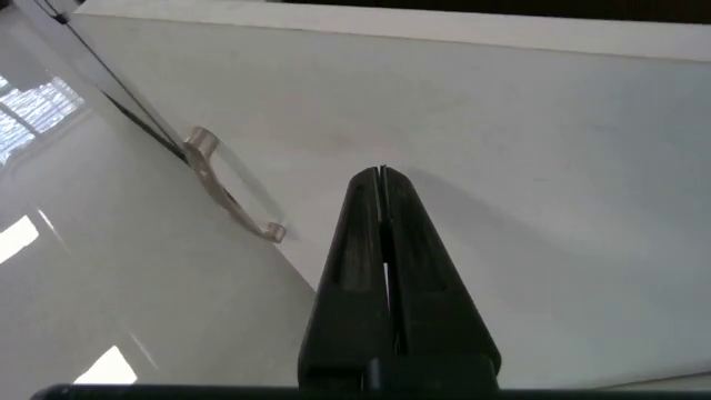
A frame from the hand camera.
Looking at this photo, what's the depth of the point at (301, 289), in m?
0.869 m
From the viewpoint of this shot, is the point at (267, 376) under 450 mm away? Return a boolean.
false
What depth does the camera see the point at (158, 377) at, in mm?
822 mm
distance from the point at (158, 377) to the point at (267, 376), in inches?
10.3 in
